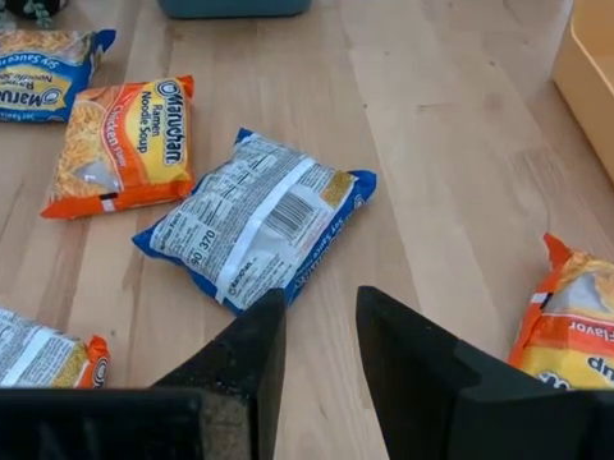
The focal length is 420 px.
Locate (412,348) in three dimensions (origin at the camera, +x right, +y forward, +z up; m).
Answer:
(0.018, 0.072, -0.020)

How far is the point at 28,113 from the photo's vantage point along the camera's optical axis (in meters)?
0.365

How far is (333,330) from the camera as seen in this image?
260 millimetres

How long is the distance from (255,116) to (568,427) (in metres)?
0.361

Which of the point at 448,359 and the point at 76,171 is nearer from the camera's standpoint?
the point at 448,359

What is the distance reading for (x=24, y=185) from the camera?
0.332 metres

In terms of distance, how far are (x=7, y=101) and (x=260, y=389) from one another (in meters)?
0.434

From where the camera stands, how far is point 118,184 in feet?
0.992

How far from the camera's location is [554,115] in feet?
1.196

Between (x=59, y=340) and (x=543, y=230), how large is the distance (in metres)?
0.320

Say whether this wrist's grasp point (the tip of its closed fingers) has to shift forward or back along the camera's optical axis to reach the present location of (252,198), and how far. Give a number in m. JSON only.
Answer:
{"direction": "forward", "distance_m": 0.150}

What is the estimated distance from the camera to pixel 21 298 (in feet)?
0.897

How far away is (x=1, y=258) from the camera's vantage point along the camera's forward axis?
0.292m

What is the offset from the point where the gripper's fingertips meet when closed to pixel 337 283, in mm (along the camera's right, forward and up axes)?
(16, 168, -16)

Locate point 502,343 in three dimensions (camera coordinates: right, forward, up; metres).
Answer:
(0.116, 0.254, -0.068)

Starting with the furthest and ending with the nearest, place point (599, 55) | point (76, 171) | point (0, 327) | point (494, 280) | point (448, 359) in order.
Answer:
1. point (599, 55)
2. point (76, 171)
3. point (494, 280)
4. point (0, 327)
5. point (448, 359)

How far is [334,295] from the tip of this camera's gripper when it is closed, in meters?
0.166

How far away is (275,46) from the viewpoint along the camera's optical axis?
0.433 m

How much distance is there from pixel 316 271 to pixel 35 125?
307 mm

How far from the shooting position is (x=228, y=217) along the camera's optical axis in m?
0.254

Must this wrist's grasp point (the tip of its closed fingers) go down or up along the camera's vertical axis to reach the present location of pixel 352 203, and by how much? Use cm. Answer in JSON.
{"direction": "up", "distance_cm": 3.7}

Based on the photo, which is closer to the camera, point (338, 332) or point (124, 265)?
point (338, 332)

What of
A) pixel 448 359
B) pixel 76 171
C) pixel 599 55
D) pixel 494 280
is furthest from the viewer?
pixel 599 55

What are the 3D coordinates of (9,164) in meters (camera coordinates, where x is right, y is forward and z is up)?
(-0.263, 0.346, 0.058)

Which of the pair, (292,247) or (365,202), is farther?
(365,202)

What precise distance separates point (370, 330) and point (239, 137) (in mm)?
250

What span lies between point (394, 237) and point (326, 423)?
0.438 feet
